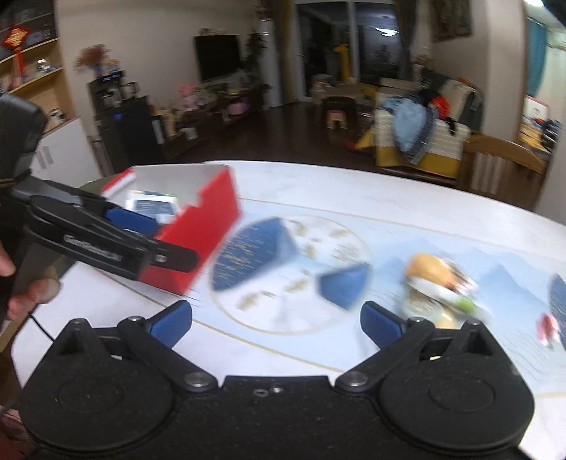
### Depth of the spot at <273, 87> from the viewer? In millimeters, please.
~4131 mm

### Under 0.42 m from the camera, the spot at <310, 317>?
yes

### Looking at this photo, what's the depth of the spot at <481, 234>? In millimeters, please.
~401 mm

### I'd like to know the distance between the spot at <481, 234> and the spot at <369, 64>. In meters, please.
~4.612 m

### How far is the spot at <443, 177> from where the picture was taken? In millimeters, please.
~1679 mm

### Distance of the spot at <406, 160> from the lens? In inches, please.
~68.4 in

